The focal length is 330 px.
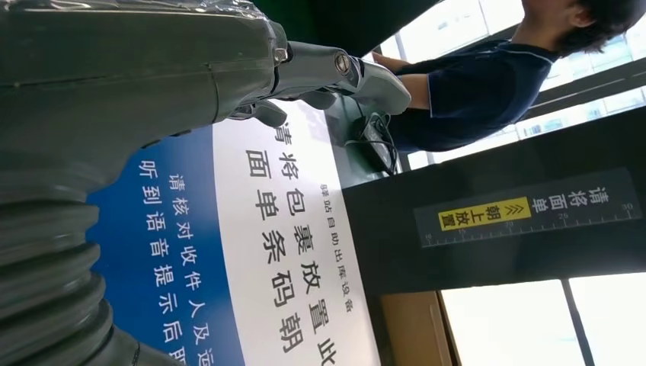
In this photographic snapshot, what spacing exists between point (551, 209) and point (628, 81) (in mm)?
3399

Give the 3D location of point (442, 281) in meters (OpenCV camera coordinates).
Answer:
(0.144, 0.117, 0.400)

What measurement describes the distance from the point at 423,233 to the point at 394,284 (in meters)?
0.08

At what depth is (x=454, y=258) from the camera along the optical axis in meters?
0.39

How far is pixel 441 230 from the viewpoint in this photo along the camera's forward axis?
1.310 feet

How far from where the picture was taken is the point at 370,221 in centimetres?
44.9

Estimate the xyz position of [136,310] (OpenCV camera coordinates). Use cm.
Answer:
(-11.6, 7.7, 20.0)

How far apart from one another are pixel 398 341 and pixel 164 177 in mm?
420

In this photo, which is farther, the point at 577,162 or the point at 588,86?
the point at 588,86

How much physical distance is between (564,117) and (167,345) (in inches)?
139.37

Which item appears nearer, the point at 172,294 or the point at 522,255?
the point at 172,294

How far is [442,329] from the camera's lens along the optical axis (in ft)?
1.57

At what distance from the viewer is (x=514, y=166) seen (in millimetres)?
357

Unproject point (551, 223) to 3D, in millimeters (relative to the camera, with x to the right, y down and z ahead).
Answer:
(236, 39, 339)

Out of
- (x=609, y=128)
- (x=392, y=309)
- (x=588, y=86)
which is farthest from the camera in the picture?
(x=588, y=86)

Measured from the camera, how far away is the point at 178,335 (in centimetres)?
21.8

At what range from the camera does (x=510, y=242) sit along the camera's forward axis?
1.182 feet

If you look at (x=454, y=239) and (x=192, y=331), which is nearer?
(x=192, y=331)

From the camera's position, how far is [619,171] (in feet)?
1.01

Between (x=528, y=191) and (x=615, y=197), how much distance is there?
0.07 meters

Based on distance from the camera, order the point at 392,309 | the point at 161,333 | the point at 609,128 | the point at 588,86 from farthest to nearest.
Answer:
the point at 588,86 → the point at 392,309 → the point at 609,128 → the point at 161,333

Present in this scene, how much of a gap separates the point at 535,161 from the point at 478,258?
124 millimetres

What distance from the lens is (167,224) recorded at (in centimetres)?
23.4
